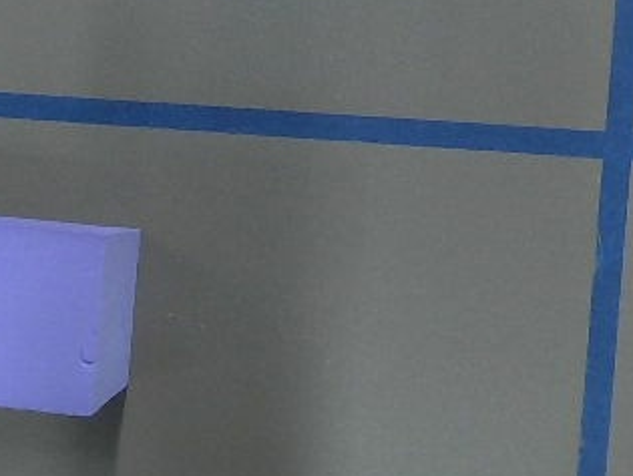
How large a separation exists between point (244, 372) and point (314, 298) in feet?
0.128

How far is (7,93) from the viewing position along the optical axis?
1.152 feet

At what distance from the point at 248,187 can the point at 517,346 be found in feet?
0.376

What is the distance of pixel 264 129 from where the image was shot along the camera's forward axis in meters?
0.351

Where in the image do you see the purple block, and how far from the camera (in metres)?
[23, 316], 0.294 metres

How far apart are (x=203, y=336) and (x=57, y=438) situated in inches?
2.77

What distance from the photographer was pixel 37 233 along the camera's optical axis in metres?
0.294

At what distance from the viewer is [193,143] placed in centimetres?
35.2

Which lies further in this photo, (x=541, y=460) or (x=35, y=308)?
(x=541, y=460)

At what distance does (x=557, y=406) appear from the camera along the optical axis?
13.93 inches

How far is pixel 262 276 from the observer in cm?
35.3

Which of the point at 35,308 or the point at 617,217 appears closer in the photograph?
the point at 35,308

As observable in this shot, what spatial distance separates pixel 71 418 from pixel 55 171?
0.096m

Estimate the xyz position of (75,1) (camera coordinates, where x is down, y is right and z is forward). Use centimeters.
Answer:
(-9.3, -9.4, 35.0)

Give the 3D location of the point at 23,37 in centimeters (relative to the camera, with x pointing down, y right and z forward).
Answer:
(-7.9, -11.5, 35.0)

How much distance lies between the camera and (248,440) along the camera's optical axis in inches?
13.96

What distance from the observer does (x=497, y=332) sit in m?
0.353
